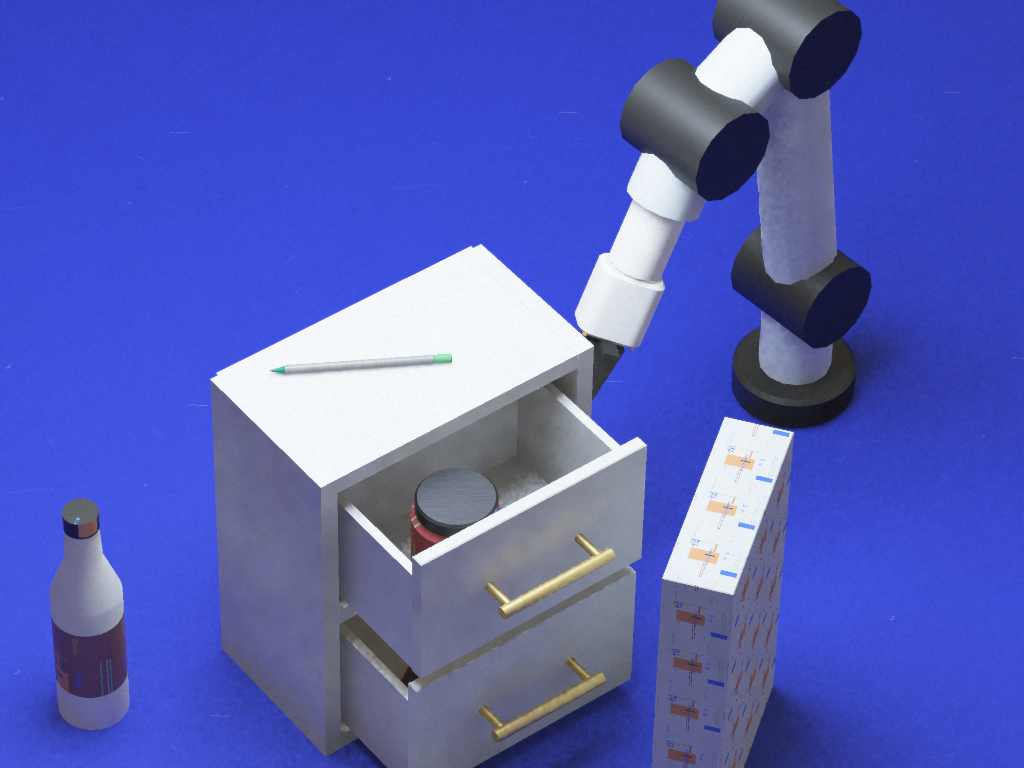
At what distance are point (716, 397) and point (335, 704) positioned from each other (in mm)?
545

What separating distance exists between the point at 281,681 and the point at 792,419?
1.844 feet

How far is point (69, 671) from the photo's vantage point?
3778 millimetres

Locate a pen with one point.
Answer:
(364, 364)

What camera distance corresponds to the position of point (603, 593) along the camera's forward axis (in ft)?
12.29

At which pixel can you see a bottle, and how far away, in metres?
(88, 625), 3.734 metres

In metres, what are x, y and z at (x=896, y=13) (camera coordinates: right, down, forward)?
(0.381, -0.367, 4.520)

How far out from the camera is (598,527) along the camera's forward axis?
3.68 metres

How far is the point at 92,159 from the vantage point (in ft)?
14.25

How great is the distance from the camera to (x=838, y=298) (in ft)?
13.15

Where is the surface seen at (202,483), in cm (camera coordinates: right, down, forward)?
(-27.4, 8.8, 403.4)

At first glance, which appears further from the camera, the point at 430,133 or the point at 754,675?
the point at 430,133

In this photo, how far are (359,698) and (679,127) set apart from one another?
53.9 centimetres

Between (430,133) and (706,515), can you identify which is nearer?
(706,515)

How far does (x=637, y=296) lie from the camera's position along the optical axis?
3.83 m

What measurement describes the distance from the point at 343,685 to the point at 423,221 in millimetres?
651

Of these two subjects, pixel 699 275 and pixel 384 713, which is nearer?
pixel 384 713

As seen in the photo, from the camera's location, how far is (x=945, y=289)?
13.881 ft

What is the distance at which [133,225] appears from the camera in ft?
14.03
